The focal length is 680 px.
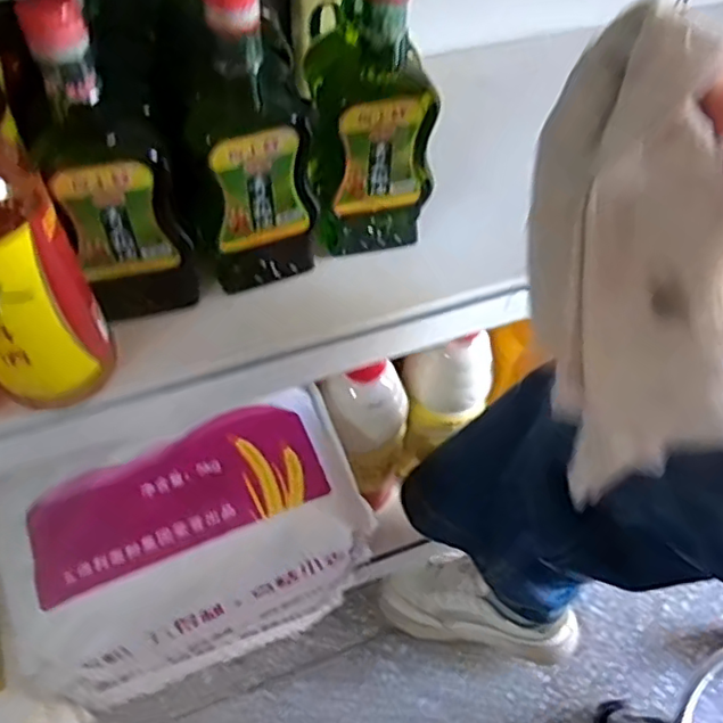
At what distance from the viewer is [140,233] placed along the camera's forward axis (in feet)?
1.410

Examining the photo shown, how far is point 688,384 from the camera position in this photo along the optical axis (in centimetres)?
38.4

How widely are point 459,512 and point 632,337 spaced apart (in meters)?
0.369

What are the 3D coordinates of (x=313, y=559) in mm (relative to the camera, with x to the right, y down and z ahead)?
(-38, 157, 546)

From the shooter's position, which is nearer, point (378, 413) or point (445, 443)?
point (378, 413)

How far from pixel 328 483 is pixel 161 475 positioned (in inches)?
5.13

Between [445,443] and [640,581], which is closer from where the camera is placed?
[640,581]

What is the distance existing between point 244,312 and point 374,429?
200 mm

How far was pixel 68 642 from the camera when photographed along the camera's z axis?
498mm

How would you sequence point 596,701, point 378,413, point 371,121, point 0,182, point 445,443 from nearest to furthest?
point 0,182 < point 371,121 < point 378,413 < point 445,443 < point 596,701

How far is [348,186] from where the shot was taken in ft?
1.573

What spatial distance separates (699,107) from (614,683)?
28.09 inches

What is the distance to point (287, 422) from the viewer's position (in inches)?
22.24

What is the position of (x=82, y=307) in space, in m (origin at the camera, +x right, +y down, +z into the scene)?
(-0.168, -0.032, 0.414)

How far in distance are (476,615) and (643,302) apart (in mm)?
508

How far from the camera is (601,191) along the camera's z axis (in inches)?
14.90

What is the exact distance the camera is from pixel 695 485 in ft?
1.453

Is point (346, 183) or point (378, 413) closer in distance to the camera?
point (346, 183)

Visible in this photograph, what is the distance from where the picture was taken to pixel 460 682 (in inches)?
31.91

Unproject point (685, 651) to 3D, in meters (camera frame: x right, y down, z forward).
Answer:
(0.406, 0.363, 0.852)

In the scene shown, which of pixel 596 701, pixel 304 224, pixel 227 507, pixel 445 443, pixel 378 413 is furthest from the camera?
pixel 596 701

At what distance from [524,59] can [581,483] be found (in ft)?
1.479

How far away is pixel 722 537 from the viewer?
0.450 metres
